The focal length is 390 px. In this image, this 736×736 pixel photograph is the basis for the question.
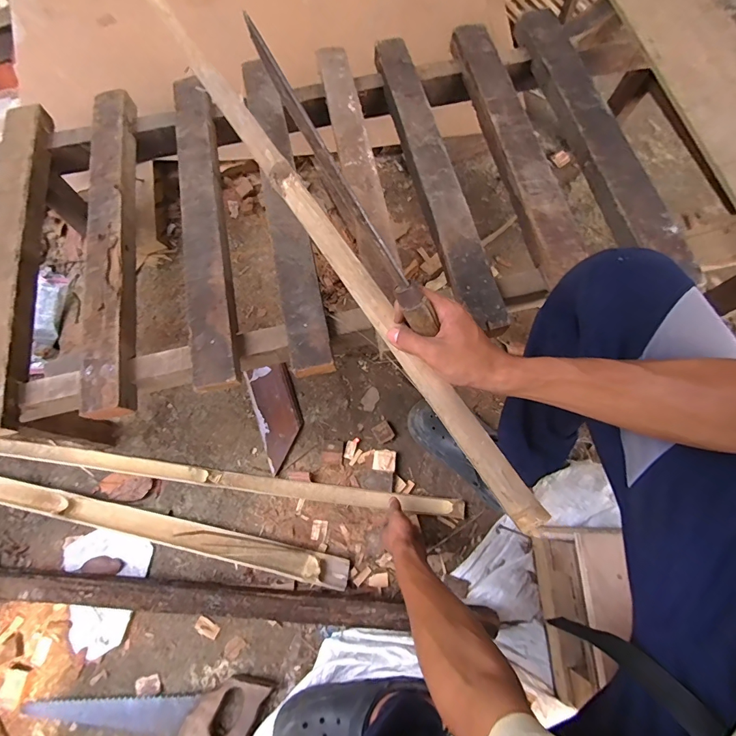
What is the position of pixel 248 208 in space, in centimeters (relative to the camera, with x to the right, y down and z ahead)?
(-31.5, -42.0, 100.2)

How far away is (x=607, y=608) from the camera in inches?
19.74

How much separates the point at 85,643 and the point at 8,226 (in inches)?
29.24

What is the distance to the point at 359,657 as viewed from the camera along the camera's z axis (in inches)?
26.16

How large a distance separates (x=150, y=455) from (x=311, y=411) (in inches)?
13.69

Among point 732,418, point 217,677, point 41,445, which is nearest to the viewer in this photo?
point 732,418

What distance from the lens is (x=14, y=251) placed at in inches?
23.67

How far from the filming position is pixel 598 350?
1.316 feet

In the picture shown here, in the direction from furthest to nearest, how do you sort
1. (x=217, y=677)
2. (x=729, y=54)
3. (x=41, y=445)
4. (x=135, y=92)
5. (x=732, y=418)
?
(x=135, y=92) → (x=41, y=445) → (x=217, y=677) → (x=729, y=54) → (x=732, y=418)

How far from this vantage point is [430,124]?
65.6 cm

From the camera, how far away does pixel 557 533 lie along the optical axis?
71.8 centimetres

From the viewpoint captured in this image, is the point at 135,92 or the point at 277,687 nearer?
the point at 277,687

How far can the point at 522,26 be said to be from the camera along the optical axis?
0.718m

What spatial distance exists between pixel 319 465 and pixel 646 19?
3.215 feet

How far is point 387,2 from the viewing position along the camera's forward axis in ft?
3.352

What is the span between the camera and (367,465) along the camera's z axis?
2.652ft

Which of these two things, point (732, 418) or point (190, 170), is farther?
point (190, 170)

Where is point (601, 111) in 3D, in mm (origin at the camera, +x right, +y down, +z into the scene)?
(394, -435, 653)

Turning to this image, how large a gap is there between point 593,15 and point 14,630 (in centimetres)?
158.5

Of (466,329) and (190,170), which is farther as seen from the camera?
(190,170)

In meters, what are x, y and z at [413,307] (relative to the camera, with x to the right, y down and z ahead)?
(0.044, -0.059, 0.375)

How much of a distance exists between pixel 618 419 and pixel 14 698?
3.510 feet

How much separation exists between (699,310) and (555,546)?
0.498m
